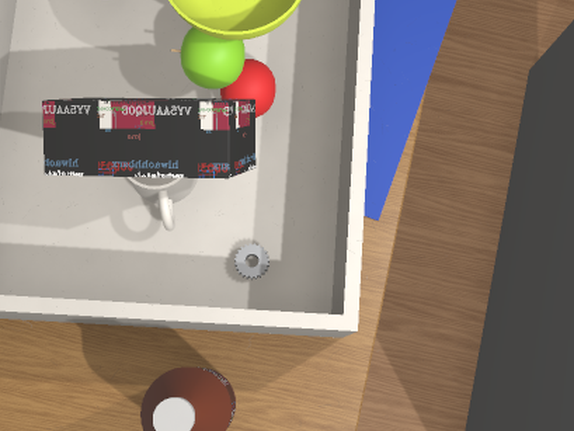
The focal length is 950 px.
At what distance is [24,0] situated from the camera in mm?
1083

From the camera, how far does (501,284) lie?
1.732 metres

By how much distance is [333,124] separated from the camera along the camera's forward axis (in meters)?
1.069

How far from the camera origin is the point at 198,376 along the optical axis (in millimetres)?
827

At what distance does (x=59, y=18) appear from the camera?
1081mm

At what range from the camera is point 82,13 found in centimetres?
108.3

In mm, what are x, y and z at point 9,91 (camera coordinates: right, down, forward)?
(-303, -136, 1066)

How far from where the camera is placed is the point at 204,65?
37.75 inches

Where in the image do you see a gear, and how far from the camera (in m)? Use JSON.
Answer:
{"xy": [247, 253], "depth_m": 1.025}

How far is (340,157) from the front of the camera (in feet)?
3.489

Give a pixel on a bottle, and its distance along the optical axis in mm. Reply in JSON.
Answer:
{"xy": [184, 413], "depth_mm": 724}

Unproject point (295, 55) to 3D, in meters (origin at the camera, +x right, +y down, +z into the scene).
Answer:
(0.010, -0.182, 1.081)
